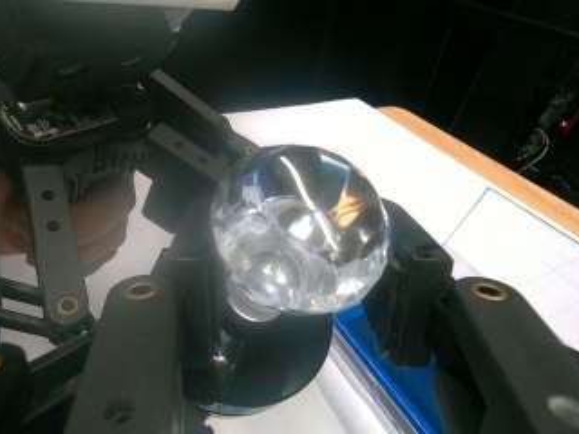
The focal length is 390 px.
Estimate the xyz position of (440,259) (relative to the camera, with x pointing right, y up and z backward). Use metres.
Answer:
(0.028, -0.008, -0.077)

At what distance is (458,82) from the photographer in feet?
4.415

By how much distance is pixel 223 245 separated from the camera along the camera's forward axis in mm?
79

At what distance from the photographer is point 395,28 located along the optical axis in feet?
4.256

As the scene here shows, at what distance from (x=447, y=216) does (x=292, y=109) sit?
0.261 meters

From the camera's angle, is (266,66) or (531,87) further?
(531,87)

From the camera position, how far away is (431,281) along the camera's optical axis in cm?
7.8

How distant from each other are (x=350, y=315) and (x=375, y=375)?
0.042m

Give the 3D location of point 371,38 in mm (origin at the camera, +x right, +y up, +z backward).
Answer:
(260, 570, -1277)

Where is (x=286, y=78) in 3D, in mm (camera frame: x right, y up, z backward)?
(-10, 406, -1155)

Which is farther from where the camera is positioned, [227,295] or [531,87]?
[531,87]

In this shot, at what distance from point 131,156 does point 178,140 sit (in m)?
0.017

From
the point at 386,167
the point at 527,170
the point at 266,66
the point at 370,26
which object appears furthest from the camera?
the point at 527,170

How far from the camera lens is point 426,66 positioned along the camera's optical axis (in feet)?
4.535

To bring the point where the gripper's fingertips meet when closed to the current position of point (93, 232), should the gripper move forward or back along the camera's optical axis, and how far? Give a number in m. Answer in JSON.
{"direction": "forward", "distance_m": 0.040}

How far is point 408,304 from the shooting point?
7.9cm

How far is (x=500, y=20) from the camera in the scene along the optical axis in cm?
117.0

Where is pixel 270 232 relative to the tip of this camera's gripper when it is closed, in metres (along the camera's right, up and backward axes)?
(-0.003, 0.003, 0.035)

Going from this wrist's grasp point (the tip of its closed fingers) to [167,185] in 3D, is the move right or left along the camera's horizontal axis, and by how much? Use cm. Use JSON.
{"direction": "left", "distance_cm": 4.6}

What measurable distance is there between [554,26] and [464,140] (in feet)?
1.403

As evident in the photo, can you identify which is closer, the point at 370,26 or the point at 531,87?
the point at 370,26

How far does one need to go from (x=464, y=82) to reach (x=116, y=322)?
1480 mm

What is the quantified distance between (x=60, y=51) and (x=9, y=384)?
2.88 inches

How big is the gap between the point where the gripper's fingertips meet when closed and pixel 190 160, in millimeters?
49

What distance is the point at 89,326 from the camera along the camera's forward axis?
0.097m

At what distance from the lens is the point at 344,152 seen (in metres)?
0.477

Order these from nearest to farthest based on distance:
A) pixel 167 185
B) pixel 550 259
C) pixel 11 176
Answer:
pixel 11 176, pixel 167 185, pixel 550 259
